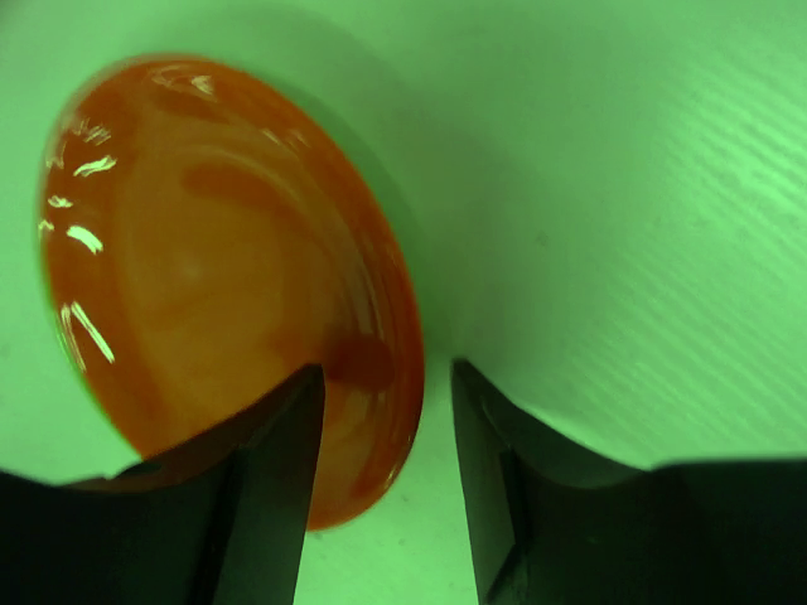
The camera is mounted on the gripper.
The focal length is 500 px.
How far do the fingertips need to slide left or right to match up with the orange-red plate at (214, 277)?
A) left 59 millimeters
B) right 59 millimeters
A
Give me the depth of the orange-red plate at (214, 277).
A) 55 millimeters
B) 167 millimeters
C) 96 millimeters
B
